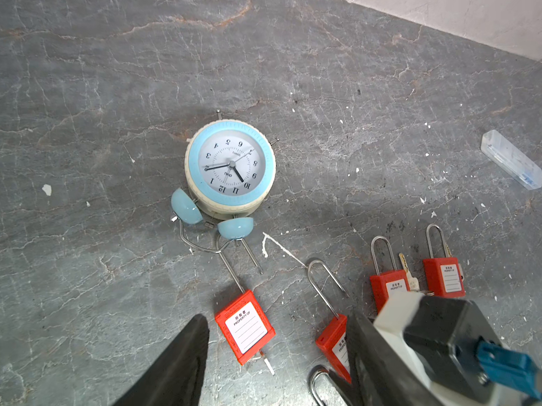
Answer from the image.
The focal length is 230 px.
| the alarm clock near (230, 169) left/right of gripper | left |
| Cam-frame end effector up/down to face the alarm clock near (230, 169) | up |
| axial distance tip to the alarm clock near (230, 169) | 14 cm |
